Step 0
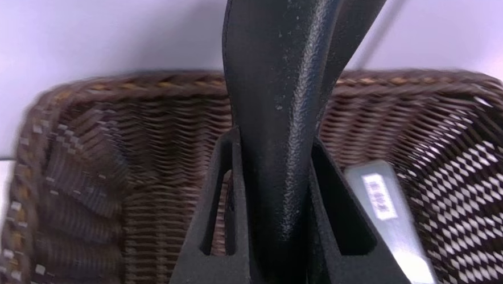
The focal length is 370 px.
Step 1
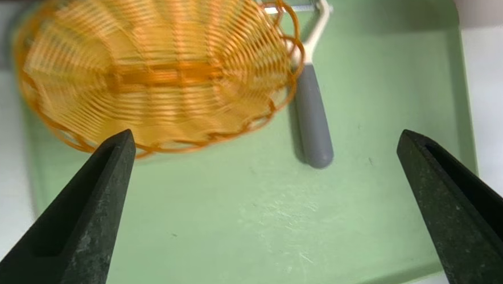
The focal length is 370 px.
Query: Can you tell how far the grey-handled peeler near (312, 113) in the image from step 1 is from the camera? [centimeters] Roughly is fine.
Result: 30
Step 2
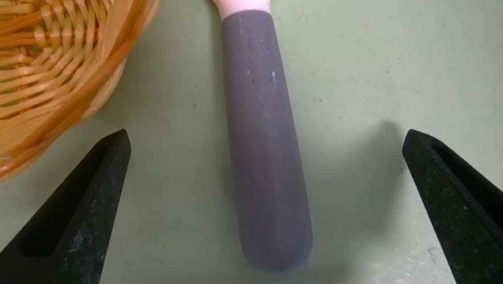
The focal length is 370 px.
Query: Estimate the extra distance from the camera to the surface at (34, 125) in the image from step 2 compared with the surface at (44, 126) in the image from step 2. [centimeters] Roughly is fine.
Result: 3
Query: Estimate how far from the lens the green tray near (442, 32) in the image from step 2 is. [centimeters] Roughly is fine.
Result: 14
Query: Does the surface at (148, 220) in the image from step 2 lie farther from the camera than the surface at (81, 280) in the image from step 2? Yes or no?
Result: Yes.
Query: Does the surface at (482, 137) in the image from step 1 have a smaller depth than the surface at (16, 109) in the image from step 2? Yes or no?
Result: No.
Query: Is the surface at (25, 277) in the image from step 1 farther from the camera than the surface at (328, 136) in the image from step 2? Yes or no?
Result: No.
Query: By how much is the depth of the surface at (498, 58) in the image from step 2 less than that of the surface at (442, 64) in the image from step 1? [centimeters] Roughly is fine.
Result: 23
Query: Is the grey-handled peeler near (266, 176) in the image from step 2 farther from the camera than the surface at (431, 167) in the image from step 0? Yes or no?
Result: No.
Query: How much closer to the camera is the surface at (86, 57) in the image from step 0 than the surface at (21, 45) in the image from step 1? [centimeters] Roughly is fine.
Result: 4
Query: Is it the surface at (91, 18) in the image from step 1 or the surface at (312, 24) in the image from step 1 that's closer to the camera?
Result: surface at (91, 18) in the image from step 1
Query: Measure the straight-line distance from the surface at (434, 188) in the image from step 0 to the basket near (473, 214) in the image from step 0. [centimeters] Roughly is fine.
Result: 4
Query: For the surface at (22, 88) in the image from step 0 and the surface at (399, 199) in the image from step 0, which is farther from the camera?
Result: surface at (399, 199) in the image from step 0
